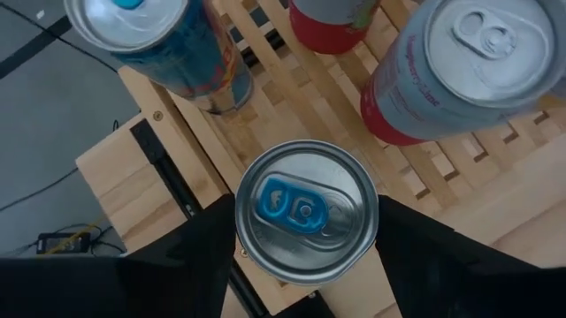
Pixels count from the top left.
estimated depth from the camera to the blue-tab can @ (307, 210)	104 mm.
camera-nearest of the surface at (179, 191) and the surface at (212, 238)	The surface at (212, 238).
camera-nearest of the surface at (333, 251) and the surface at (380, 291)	The surface at (333, 251).
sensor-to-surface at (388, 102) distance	160 mm.
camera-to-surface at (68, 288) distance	36 mm.
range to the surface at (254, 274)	243 mm.
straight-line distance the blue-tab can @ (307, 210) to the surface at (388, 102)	91 mm.
